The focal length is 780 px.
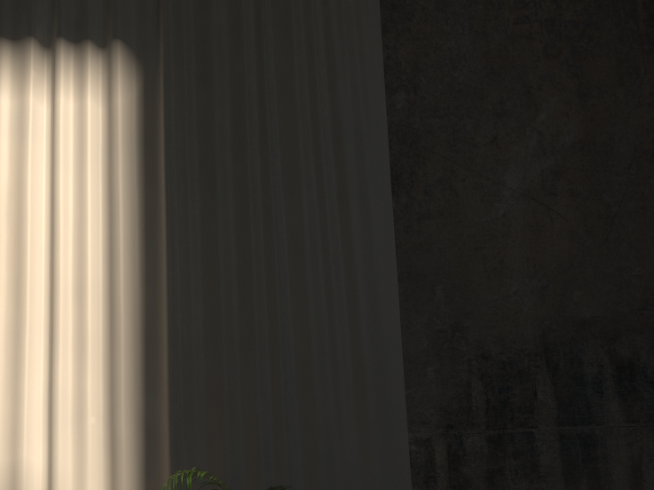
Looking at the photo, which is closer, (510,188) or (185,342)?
(185,342)

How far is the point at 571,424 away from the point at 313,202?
2.47 m

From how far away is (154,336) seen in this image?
5154 mm

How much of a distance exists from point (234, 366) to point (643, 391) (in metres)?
3.05

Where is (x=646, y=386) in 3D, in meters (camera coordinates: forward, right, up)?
(5.78, 2.39, -1.06)

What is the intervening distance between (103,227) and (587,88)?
3917mm

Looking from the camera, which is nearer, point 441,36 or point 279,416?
point 279,416

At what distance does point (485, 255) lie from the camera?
587 cm

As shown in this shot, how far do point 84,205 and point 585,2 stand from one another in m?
4.31

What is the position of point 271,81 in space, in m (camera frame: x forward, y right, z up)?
(5.84, -0.41, 1.18)

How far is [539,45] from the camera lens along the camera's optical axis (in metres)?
6.46

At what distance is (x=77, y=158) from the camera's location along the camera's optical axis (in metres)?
5.41

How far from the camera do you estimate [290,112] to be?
227 inches

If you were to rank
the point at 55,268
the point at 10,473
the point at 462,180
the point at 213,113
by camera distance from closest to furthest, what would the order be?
the point at 10,473, the point at 55,268, the point at 213,113, the point at 462,180

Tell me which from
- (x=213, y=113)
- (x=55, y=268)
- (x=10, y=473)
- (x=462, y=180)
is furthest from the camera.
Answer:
(x=462, y=180)

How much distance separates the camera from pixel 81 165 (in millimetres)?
5392

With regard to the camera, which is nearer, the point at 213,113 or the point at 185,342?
the point at 185,342

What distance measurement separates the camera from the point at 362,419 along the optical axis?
520cm

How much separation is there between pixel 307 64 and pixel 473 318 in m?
2.22

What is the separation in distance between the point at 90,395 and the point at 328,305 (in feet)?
5.57

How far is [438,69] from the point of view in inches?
246

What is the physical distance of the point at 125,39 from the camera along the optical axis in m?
5.71

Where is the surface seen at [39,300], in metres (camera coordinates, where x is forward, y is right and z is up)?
(5.13, -1.90, -0.37)
